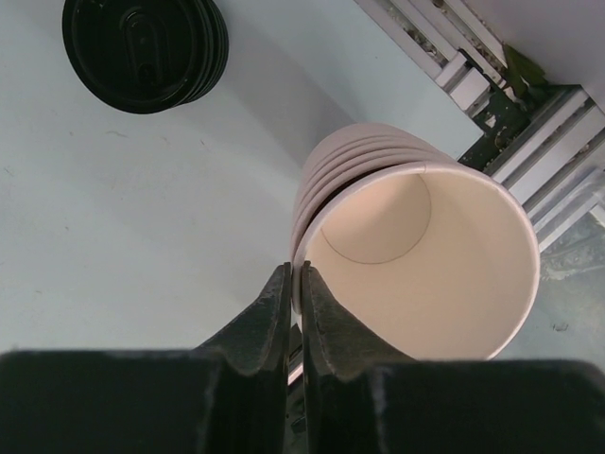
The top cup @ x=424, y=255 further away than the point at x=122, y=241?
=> no
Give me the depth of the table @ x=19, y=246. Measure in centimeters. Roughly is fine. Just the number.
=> 37
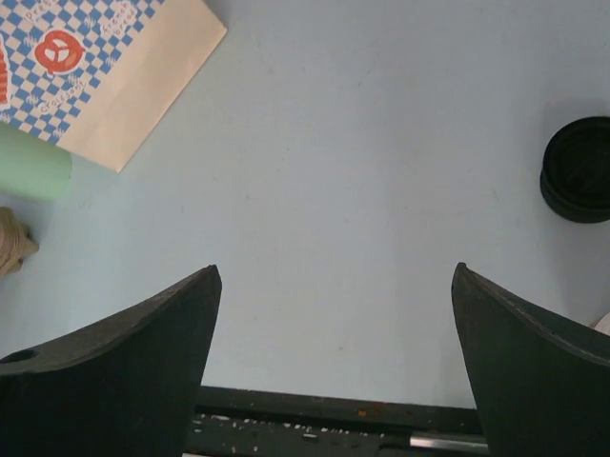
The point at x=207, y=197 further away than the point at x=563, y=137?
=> yes
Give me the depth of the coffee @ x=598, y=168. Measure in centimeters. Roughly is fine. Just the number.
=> 35
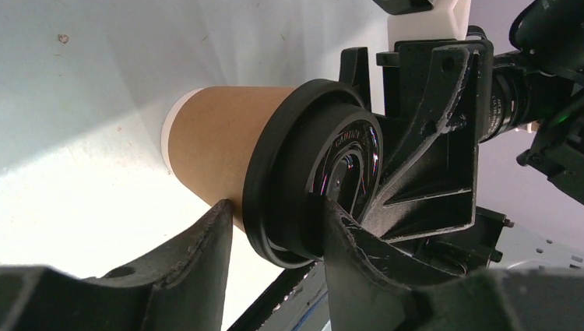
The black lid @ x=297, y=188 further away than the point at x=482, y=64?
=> no
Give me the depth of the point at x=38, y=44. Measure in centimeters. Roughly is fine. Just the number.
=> 12
